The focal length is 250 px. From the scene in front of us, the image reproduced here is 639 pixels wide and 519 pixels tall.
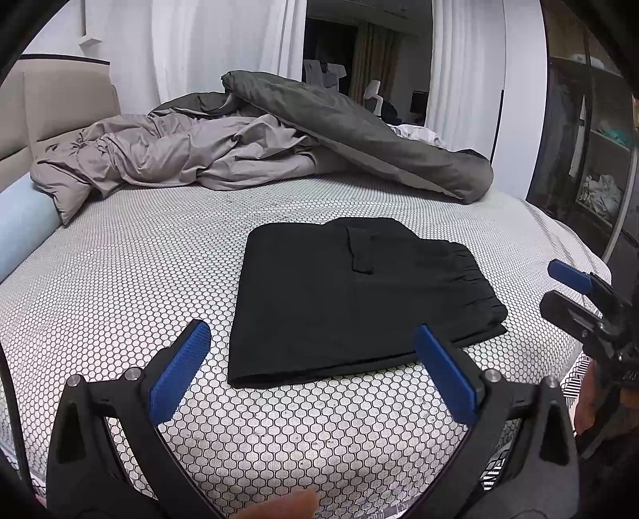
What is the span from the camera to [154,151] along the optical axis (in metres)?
0.71

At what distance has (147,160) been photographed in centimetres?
68.7

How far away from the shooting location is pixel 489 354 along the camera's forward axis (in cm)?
29.1

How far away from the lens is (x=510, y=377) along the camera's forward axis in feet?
0.82
